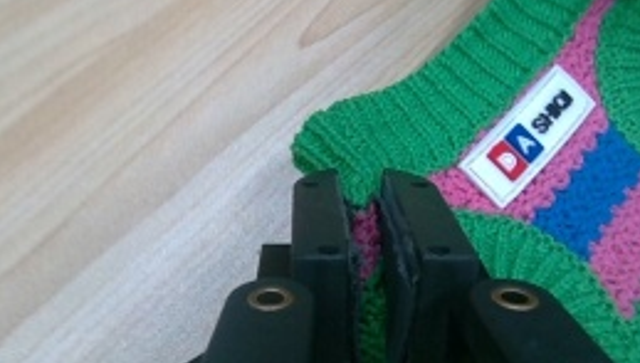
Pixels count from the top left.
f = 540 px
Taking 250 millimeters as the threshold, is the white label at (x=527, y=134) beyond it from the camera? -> Nope
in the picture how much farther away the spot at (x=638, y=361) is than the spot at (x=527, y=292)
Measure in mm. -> 24 millimeters
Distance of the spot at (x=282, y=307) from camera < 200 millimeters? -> Yep
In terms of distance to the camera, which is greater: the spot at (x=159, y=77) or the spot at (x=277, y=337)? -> The spot at (x=159, y=77)
